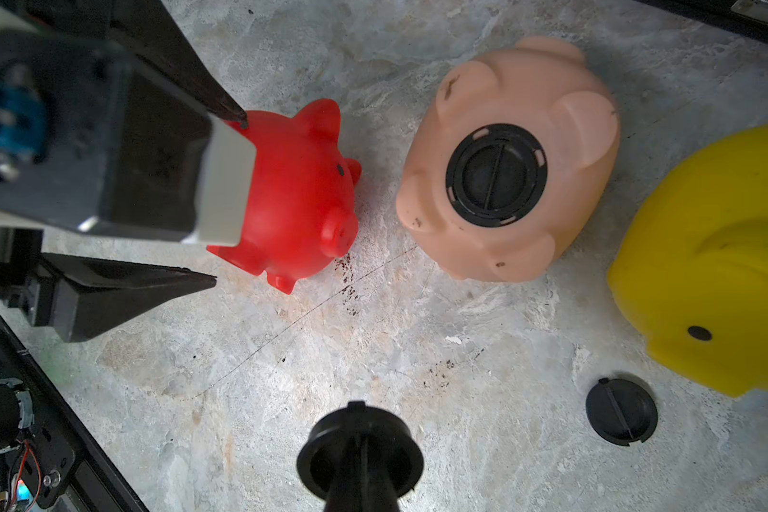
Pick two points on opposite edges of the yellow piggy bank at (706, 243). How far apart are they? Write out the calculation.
Real span ≈ 10.5 cm
Edges: (706, 147), (706, 385)
Apparent span = 385 - 147 = 238 px
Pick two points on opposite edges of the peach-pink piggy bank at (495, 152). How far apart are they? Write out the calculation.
Real span ≈ 8.8 cm
Edges: (424, 118), (597, 201)
Apparent span = √((597 - 424)² + (201 - 118)²) = 192 px
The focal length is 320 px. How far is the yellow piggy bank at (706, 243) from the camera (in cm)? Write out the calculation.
Distance = focal length × real span / apparent span = 320 × 10.5 / 238 = 14.1 cm
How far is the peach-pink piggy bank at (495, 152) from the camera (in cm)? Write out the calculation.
Distance = focal length × real span / apparent span = 320 × 8.8 / 192 = 14.7 cm
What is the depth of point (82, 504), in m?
0.321
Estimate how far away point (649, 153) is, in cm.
21.4
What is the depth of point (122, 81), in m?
0.059
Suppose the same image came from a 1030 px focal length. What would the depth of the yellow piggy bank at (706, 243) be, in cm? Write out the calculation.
Distance = focal length × real span / apparent span = 1030 × 10.5 / 238 = 45.4 cm
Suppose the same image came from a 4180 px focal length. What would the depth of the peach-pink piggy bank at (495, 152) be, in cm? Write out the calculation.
Distance = focal length × real span / apparent span = 4180 × 8.8 / 192 = 191.6 cm
